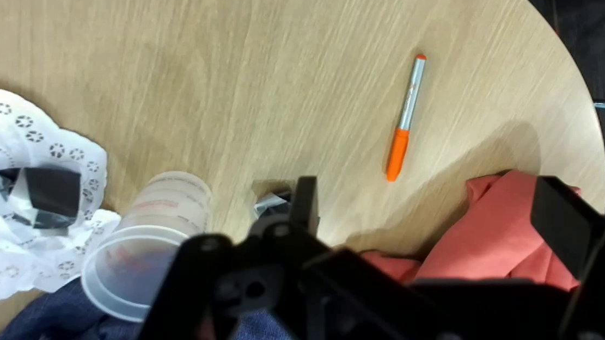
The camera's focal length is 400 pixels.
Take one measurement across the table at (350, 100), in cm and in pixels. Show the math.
True span ≈ 53.9 cm
Edges: (32, 100), (590, 100)
Span in the image = 590 - 32 = 558 px
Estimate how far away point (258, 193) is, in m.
0.418
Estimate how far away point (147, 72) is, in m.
0.345
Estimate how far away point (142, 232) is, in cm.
30.7
